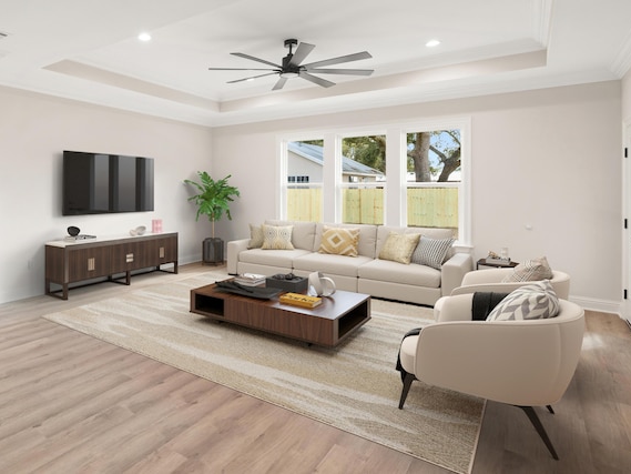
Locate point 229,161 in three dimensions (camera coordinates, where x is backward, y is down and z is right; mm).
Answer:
(-7660, -1414, -1627)

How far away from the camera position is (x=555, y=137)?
4992mm

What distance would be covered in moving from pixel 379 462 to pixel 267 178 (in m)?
5.74

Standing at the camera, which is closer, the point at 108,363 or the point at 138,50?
the point at 108,363

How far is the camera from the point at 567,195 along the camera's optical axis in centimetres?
496

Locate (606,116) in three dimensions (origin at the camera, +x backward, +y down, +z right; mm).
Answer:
(-4713, -1349, 3238)

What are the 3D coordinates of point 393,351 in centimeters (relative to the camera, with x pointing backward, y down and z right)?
(-349, 96, 65)

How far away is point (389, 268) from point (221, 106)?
414cm

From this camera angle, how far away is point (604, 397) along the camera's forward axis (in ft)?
9.14

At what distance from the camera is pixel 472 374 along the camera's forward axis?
7.45 feet

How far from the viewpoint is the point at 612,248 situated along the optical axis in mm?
4764

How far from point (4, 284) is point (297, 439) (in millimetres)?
4556

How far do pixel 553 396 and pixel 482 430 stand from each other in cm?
43

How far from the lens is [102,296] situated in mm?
5095

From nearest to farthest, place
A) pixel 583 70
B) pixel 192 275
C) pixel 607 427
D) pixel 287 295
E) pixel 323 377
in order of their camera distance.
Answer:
1. pixel 607 427
2. pixel 323 377
3. pixel 287 295
4. pixel 583 70
5. pixel 192 275

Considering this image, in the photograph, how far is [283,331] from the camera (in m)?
3.55

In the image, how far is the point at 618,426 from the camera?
2.44m

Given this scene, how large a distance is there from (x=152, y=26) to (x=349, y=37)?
2.07 metres

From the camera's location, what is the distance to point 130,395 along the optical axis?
2683 millimetres

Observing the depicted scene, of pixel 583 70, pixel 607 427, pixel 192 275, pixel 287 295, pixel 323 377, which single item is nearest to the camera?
pixel 607 427

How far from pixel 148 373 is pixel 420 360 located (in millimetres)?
1978

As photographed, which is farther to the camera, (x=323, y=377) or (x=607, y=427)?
(x=323, y=377)

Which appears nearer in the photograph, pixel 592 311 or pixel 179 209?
pixel 592 311
